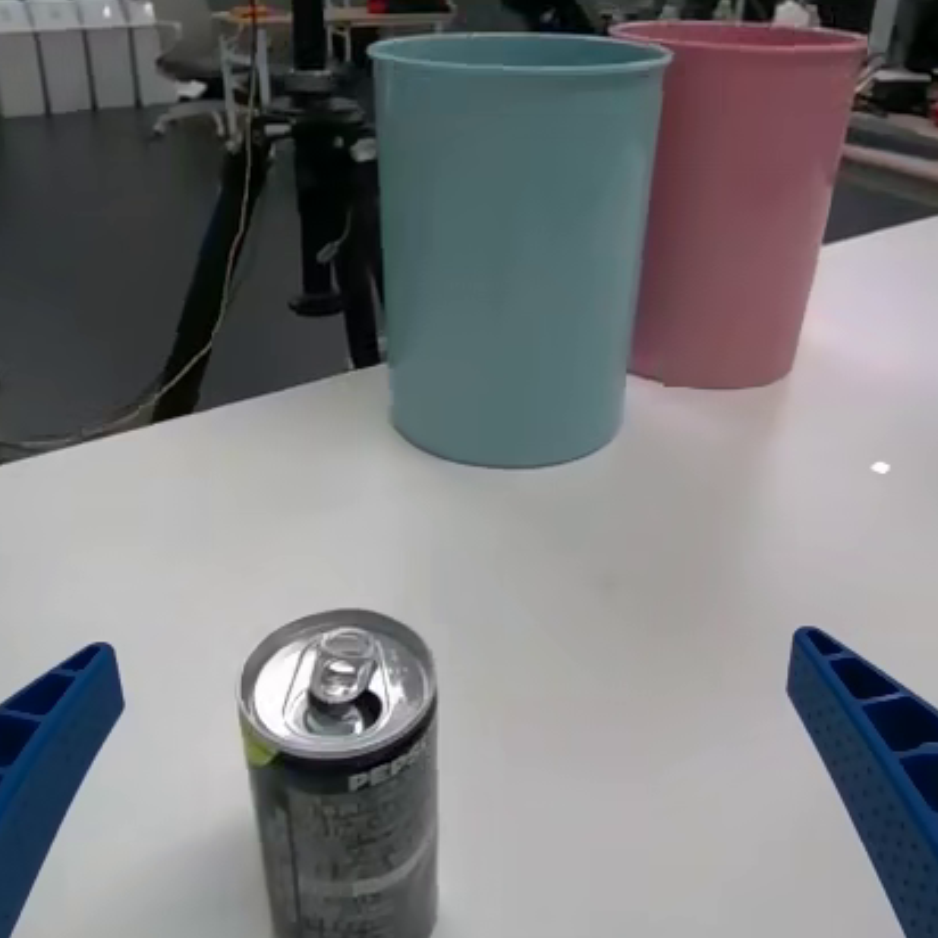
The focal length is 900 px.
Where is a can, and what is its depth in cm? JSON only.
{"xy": [342, 802], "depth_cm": 22.3}
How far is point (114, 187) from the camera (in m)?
4.407
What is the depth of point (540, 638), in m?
0.394
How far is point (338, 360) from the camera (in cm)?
262.5
